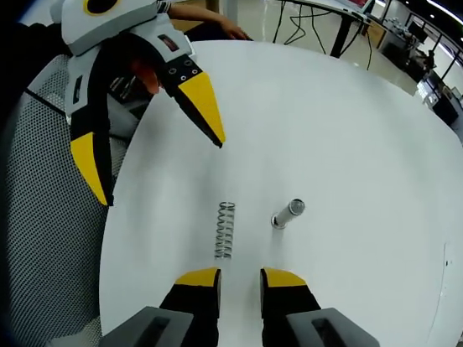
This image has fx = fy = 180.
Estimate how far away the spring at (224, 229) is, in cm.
17.7
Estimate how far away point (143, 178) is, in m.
0.19
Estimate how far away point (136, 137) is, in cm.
21.0
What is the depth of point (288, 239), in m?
0.17
